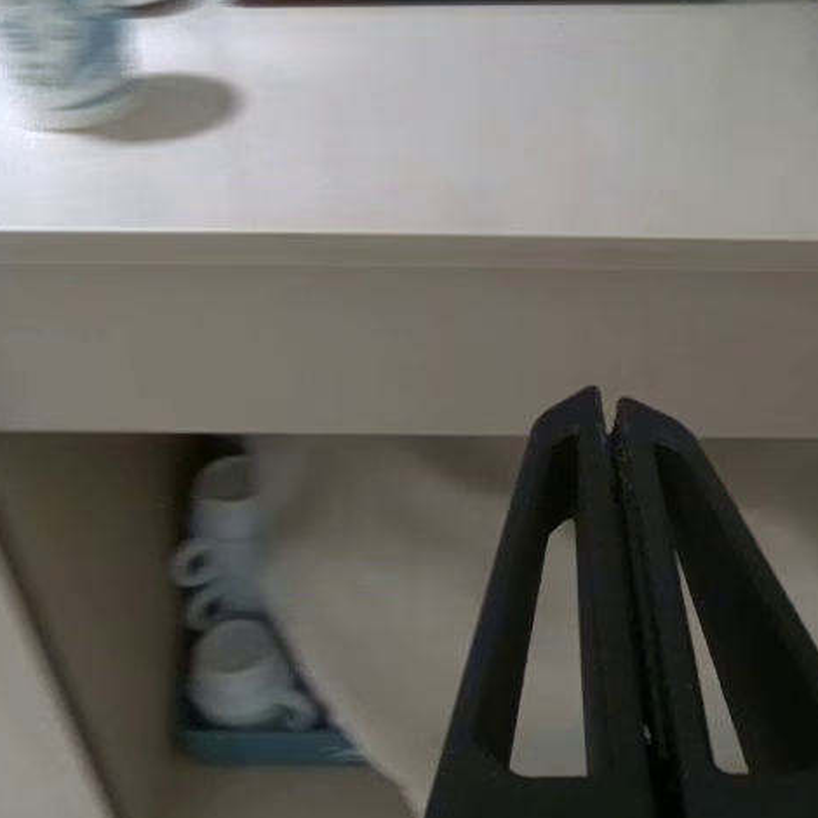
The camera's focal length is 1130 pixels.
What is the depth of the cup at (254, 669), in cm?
80.3
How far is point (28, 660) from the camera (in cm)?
58.1
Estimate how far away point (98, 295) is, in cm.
44.8
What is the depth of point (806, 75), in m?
0.543
